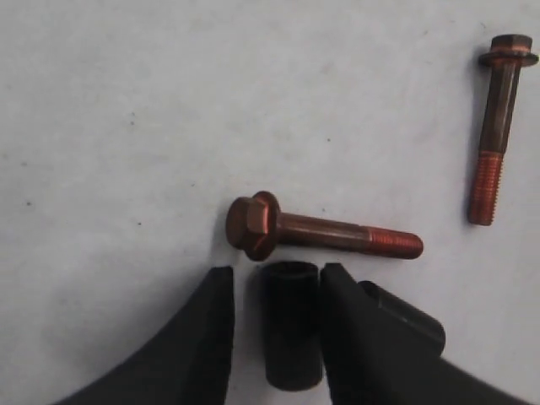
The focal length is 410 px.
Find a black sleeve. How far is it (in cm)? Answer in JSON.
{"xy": [291, 324], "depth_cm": 11.5}
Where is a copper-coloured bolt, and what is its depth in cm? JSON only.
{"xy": [325, 234], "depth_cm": 12.9}
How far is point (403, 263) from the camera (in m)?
0.154
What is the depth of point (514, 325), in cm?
18.1
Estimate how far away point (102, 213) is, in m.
0.111
